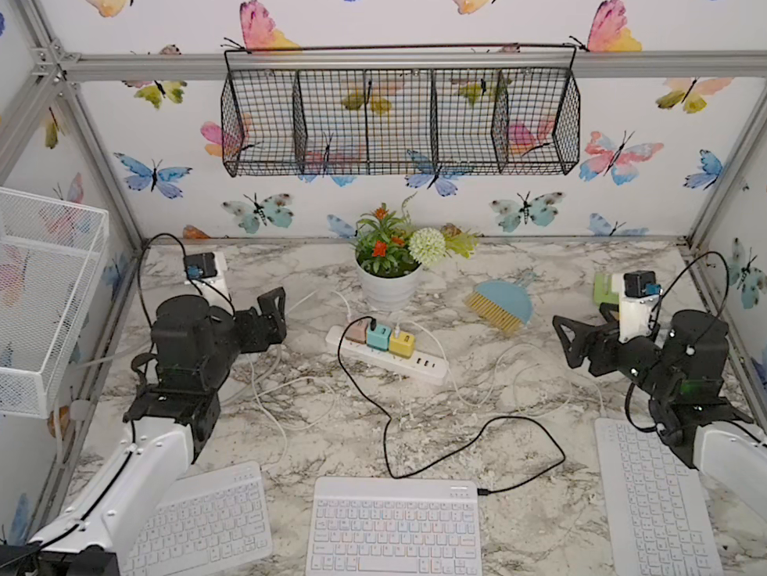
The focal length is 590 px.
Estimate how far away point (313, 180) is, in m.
1.16
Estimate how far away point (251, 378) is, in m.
1.02
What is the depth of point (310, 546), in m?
0.84
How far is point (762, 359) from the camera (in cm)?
107.2
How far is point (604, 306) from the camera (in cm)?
87.5
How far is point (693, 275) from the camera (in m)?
1.21
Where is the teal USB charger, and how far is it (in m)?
(378, 338), 1.002 m
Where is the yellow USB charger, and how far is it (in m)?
(403, 344), 0.993 m
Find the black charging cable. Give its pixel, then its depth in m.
(560, 449), 0.941 m
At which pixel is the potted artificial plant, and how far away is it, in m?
(390, 256), 1.006 m
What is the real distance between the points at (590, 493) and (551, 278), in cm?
43.7
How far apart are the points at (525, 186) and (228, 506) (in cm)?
80.2
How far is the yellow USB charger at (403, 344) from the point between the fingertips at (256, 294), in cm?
27.1
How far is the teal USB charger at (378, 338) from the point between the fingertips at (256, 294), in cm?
24.2
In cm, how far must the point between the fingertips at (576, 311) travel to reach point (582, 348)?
10.0
